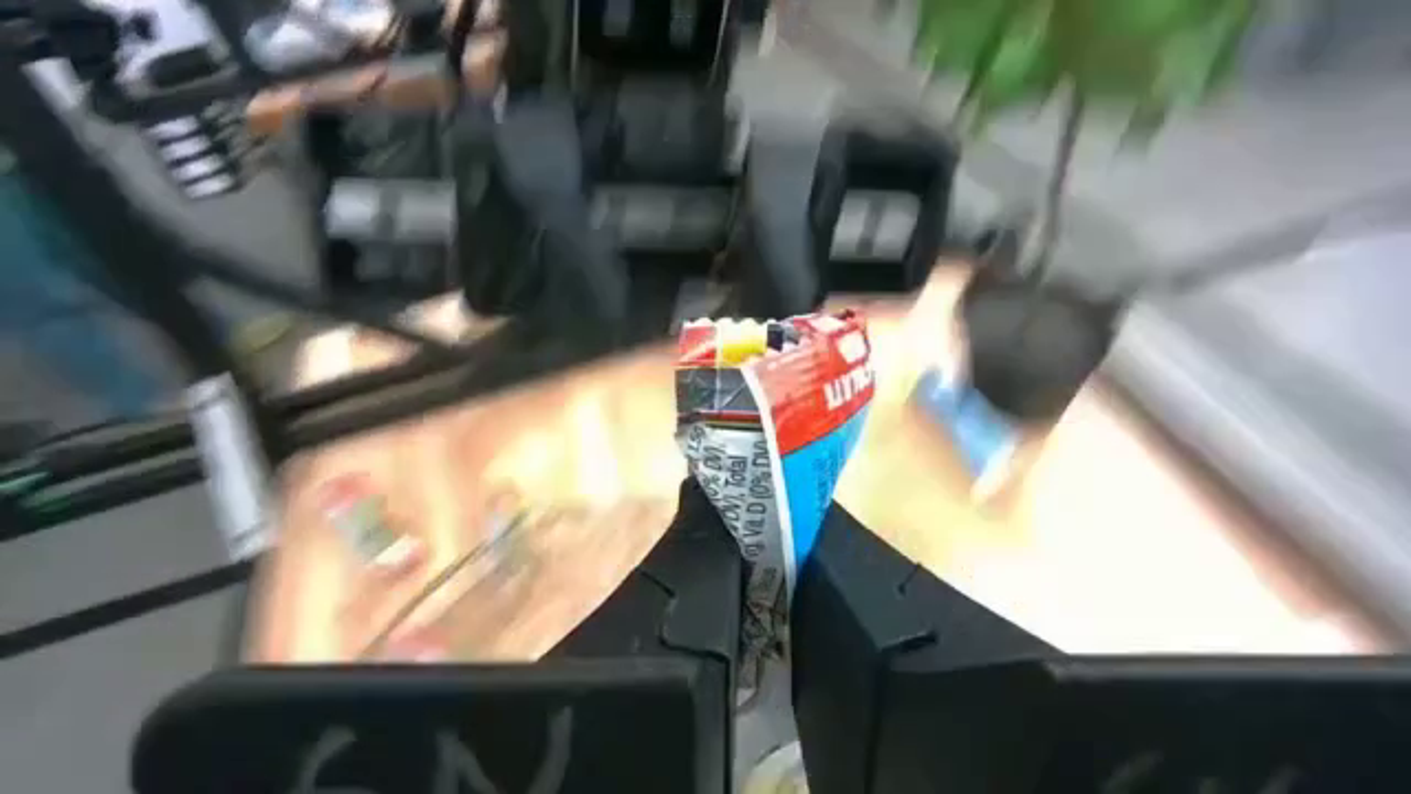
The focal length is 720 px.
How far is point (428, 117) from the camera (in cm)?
20.0
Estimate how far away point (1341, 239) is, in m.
2.030
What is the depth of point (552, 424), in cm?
67.6
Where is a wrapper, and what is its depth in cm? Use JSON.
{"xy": [772, 376], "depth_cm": 8.2}
